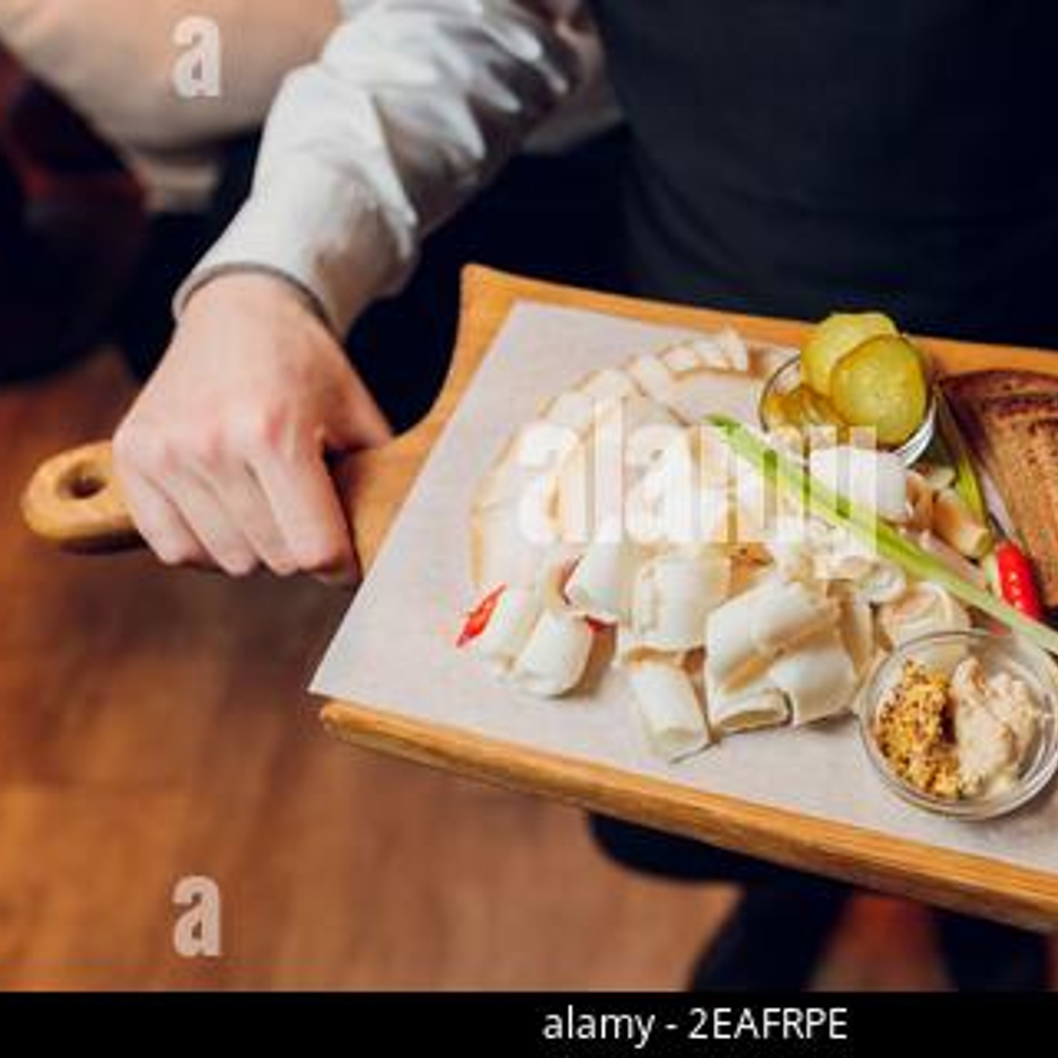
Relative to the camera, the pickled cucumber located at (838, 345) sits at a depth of 30 in.
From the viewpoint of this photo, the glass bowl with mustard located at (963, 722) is 27 in away.
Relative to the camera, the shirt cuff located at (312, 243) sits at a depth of 32 in.
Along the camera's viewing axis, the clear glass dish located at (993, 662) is 28 in out.
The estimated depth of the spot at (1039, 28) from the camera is 30 in.
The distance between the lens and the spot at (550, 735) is 28 in.
